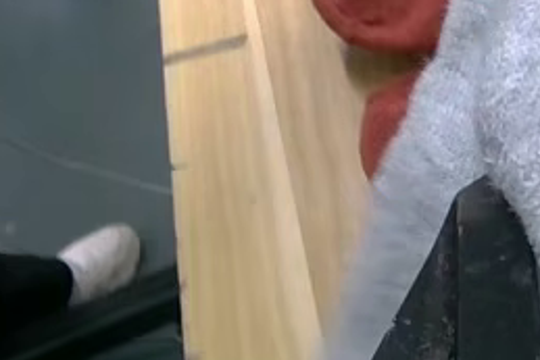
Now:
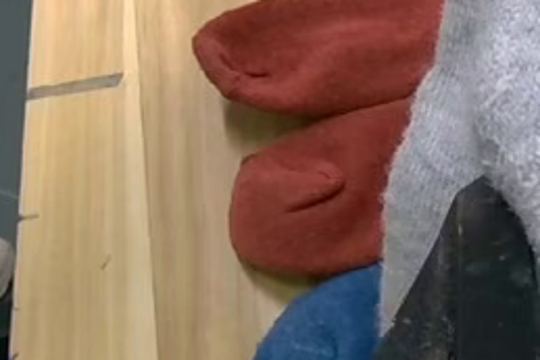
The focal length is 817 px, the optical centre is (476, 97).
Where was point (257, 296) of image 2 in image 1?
hidden
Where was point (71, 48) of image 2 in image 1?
[197, 18]
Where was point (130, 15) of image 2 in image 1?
out of view
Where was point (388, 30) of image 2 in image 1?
out of view
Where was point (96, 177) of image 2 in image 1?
[235, 127]
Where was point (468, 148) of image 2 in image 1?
moved
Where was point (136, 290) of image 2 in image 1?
[284, 220]
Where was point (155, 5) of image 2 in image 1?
out of view
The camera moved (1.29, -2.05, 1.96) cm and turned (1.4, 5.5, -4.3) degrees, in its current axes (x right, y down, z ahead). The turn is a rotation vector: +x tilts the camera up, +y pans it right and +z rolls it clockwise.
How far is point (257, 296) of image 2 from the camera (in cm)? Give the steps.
Match in image 1: hidden, so can't triangulate
Depth by eye ≈ 29.4 cm
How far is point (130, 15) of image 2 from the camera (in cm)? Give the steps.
Match in image 1: out of view, so can't triangulate
Depth by eye ≈ 40.1 cm
